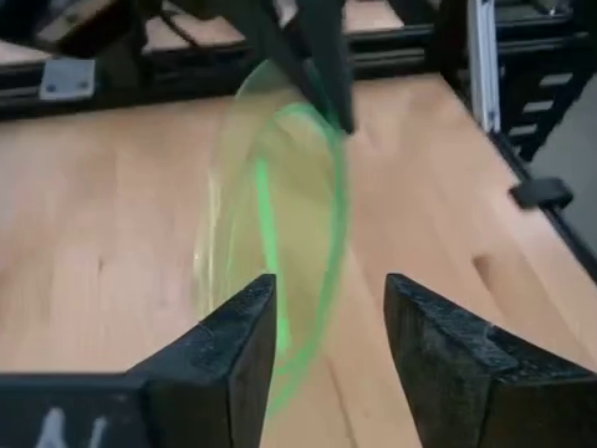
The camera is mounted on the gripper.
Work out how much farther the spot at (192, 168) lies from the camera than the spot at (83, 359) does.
Around 4.3 inches.

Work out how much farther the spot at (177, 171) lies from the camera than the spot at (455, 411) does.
Around 12.2 inches.

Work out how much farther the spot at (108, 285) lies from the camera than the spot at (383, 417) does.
Around 1.9 inches.

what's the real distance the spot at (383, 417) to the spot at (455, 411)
Around 8.3 inches.

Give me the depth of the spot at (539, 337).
Around 11.5 inches.

